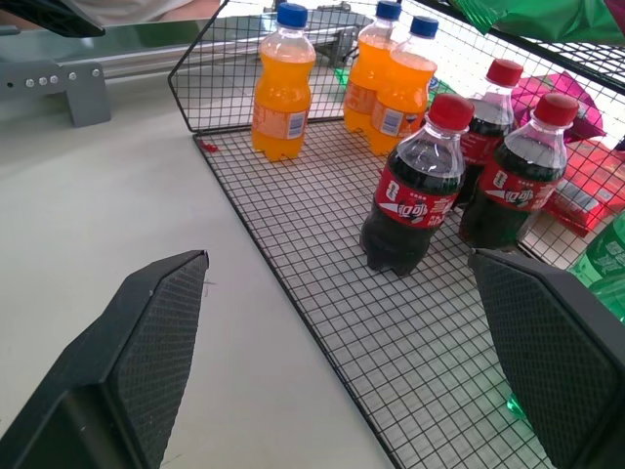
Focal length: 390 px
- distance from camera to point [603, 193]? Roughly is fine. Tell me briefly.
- Around 0.42 m.
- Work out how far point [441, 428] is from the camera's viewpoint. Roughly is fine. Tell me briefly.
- Depth: 0.25 m.
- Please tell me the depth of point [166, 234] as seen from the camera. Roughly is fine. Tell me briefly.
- Depth: 0.34 m.
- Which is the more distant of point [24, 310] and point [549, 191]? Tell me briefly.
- That would be point [549, 191].
